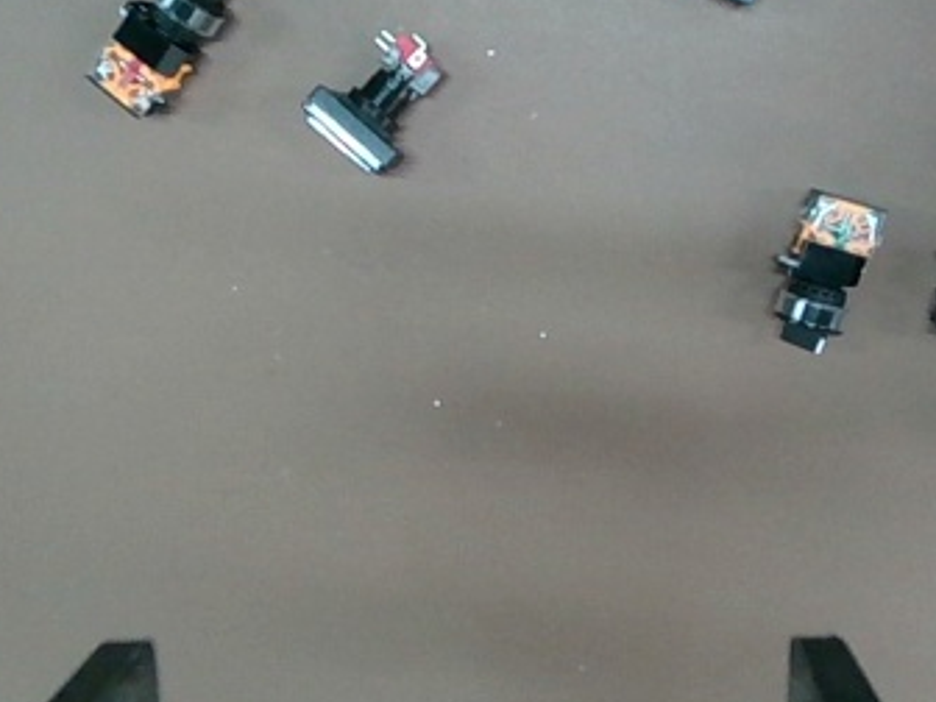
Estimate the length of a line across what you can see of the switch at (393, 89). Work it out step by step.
True span ≈ 6.3 cm
Opposite edges: (337, 145), (430, 53)
Apparent span = √((430 - 337)² + (145 - 53)²) = 131 px
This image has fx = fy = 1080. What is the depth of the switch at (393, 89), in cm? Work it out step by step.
Depth = focal length · true span / apparent span = 1080 · 6.3 / 131 = 51.9 cm
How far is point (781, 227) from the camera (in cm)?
54.1
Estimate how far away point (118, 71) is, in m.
0.521
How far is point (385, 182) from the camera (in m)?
0.550
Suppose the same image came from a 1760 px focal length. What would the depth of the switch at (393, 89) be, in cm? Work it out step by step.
Depth = focal length · true span / apparent span = 1760 · 6.3 / 131 = 84.6 cm
